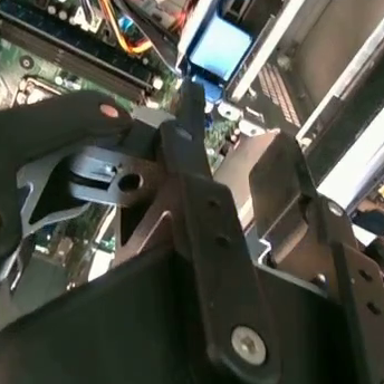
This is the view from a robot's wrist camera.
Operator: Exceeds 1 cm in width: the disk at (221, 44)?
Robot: Yep
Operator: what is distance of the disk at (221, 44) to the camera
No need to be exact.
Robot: About 0.23 m
